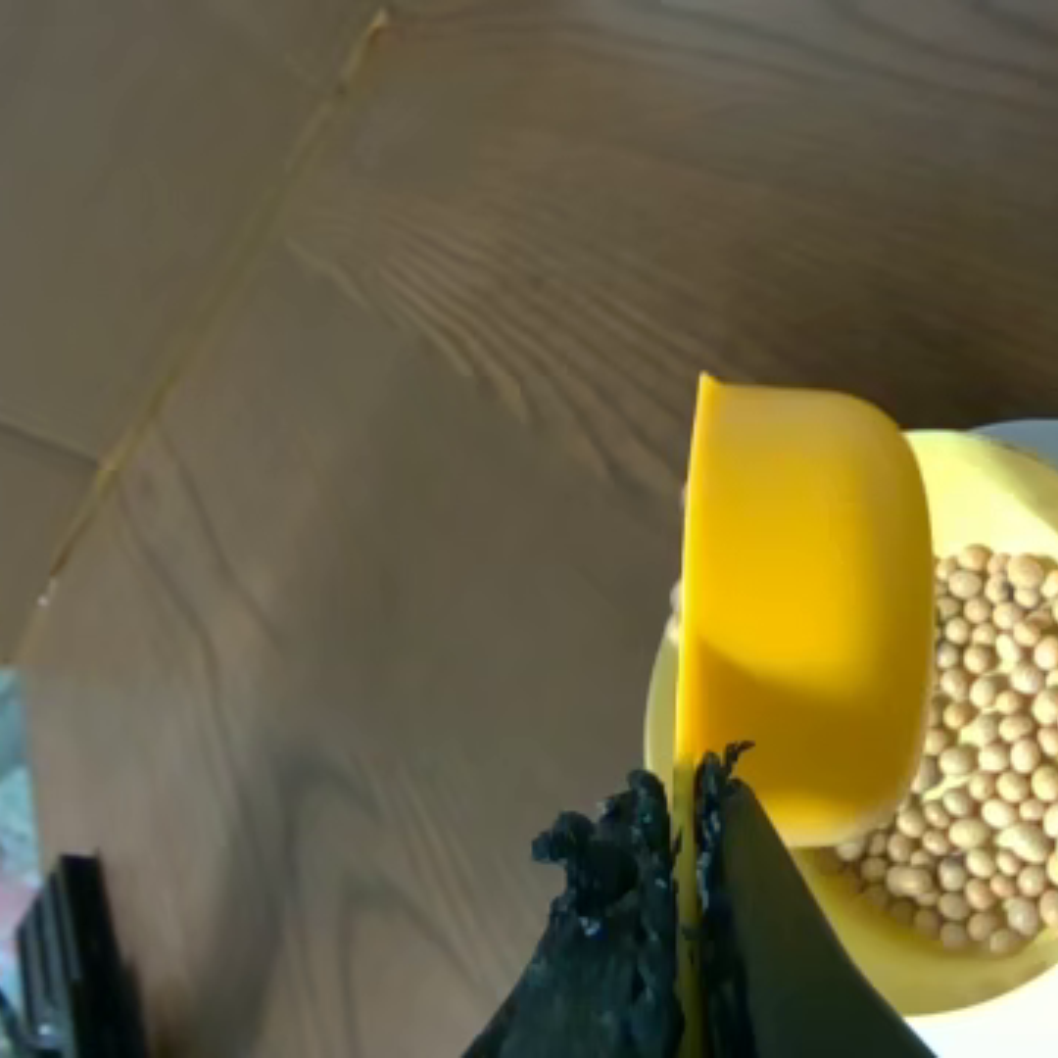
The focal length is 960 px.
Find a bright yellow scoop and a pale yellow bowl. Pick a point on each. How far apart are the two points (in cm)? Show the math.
Bright yellow scoop: at (809, 577), depth ≈ 11.5 cm
Pale yellow bowl: at (1009, 504), depth ≈ 21.2 cm
Gap across the image ≈ 6.2 cm
Depth gap = 21.2 - 11.5 = 9.7 cm
Distance = √(gap across the image² + depth gap²) = √(6.2² + 9.7²) = 11.5 cm
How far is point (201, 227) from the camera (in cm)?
80.3
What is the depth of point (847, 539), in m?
0.117
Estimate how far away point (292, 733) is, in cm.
49.6
